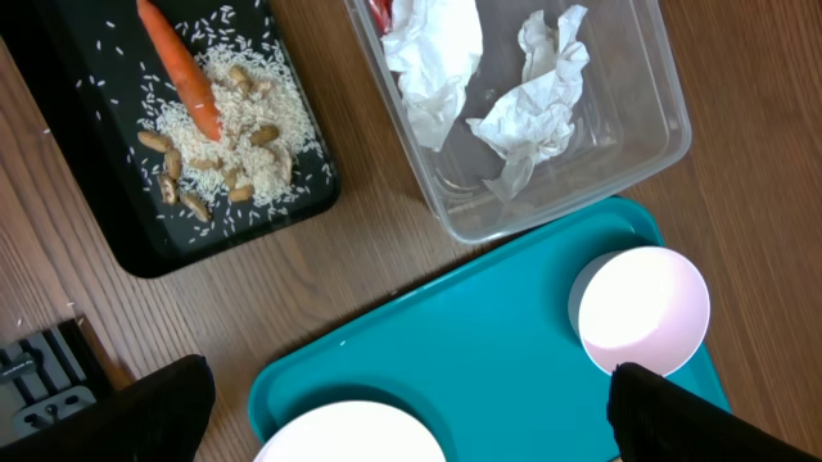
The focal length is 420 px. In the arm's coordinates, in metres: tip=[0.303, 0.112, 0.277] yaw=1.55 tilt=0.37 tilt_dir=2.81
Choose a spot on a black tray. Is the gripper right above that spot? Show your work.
Black tray: pixel (53, 30)
Going straight down, the gripper lands at: (374, 235)
Offset right in the picture ~ -0.256 m
Offset up in the picture ~ 0.164 m
Picture right, in the arm's axes = (cos(yaw), sin(yaw)) = (cos(1.55), sin(1.55)) = (0.021, 1.000)
Picture up, in the arm's axes = (-sin(yaw), cos(yaw)) = (-1.000, 0.021)
Move = offset right * picture right + offset up * picture up = -0.256 * (0.021, 1.000) + 0.164 * (-1.000, 0.021) = (-0.169, -0.253) m
New position = tip + move = (0.303, 0.112) + (-0.169, -0.253) = (0.134, -0.141) m
Length of the move = sqrt((-0.169)**2 + (-0.253)**2) = 0.304 m
Lined up (within 0.02 m)? 0.304 >= 0.02, so no
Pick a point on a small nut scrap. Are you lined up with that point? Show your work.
Small nut scrap: pixel (189, 199)
Going straight down, the gripper lands at: (374, 235)
Offset right in the picture ~ -0.157 m
Offset up in the picture ~ 0.031 m
Picture right, in the arm's axes = (cos(yaw), sin(yaw)) = (cos(1.55), sin(1.55)) = (0.021, 1.000)
Picture up, in the arm's axes = (-sin(yaw), cos(yaw)) = (-1.000, 0.021)
Move = offset right * picture right + offset up * picture up = -0.157 * (0.021, 1.000) + 0.031 * (-1.000, 0.021) = (-0.034, -0.156) m
New position = tip + move = (0.303, 0.112) + (-0.034, -0.156) = (0.269, -0.044) m
Length of the move = sqrt((-0.034)**2 + (-0.156)**2) = 0.160 m
Lined up (within 0.02 m)? 0.160 >= 0.02, so no
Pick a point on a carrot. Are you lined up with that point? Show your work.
Carrot: pixel (189, 81)
Going straight down, the gripper lands at: (374, 235)
Offset right in the picture ~ -0.145 m
Offset up in the picture ~ 0.123 m
Picture right, in the arm's axes = (cos(yaw), sin(yaw)) = (cos(1.55), sin(1.55)) = (0.021, 1.000)
Picture up, in the arm's axes = (-sin(yaw), cos(yaw)) = (-1.000, 0.021)
Move = offset right * picture right + offset up * picture up = -0.145 * (0.021, 1.000) + 0.123 * (-1.000, 0.021) = (-0.126, -0.142) m
New position = tip + move = (0.303, 0.112) + (-0.126, -0.142) = (0.177, -0.030) m
Length of the move = sqrt((-0.126)**2 + (-0.142)**2) = 0.190 m
Lined up (within 0.02 m)? 0.190 >= 0.02, so no
